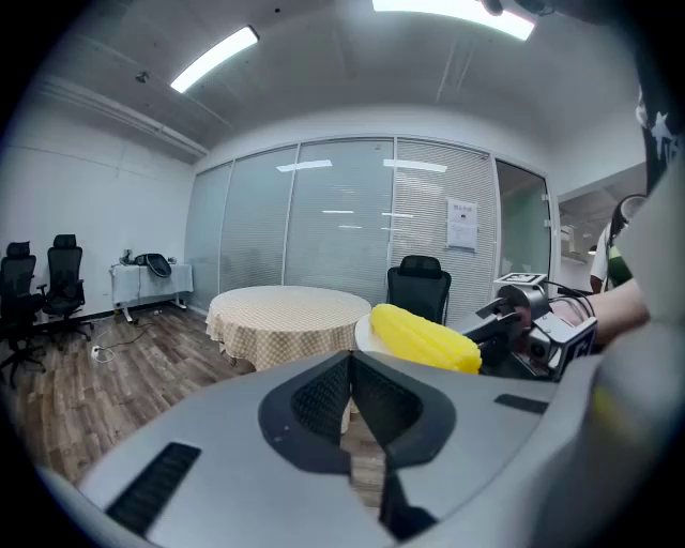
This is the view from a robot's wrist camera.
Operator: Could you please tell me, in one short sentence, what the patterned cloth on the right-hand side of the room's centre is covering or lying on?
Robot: The checked cloth is lying over a round table.
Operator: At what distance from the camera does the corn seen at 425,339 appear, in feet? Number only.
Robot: 0.4
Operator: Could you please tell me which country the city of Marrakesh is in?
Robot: Morocco
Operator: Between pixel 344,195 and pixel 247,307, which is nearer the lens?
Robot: pixel 247,307
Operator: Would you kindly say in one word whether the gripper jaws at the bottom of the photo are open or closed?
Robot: Closed
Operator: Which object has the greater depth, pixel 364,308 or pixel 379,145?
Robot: pixel 379,145
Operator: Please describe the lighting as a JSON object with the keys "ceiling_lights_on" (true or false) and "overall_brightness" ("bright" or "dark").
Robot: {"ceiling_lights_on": true, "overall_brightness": "bright"}
